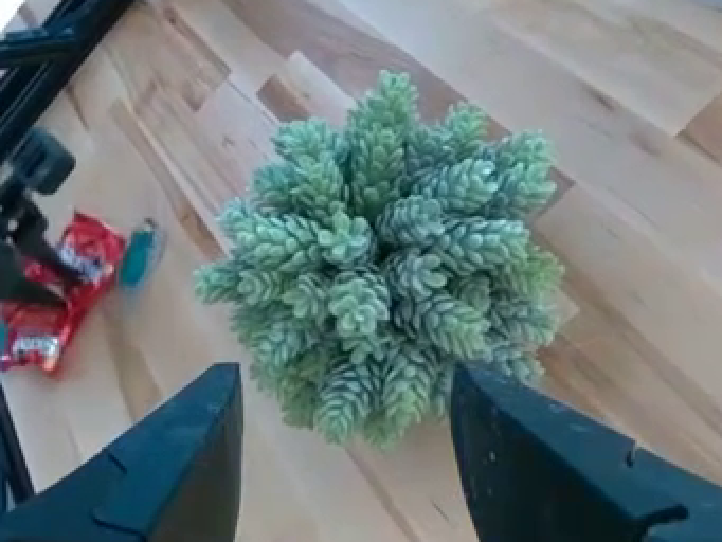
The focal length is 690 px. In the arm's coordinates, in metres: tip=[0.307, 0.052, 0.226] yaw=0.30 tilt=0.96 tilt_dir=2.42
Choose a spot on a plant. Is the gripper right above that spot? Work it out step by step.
Plant: at (386, 282)
Where the gripper would land: (655, 506)
Gap right in the picture ≈ -0.054 m
Gap up in the picture ≈ 0.072 m
Picture right, in the arm's axes = (cos(yaw), sin(yaw)) = (cos(0.30), sin(0.30)) = (0.955, 0.296)
Picture up, in the arm's axes = (-sin(yaw), cos(yaw)) = (-0.296, 0.955)
Move = gap right · picture right + gap up · picture up = -0.054 · (0.955, 0.296) + 0.072 · (-0.296, 0.955) = (-0.073, 0.053) m
Goal = tip + move = (0.307, 0.052) + (-0.073, 0.053) = (0.234, 0.105) m
Length of the move = √((-0.073)² + 0.053²) = 0.090 m
Lined up (within 0.02 m)? 0.090 ≥ 0.02, so no
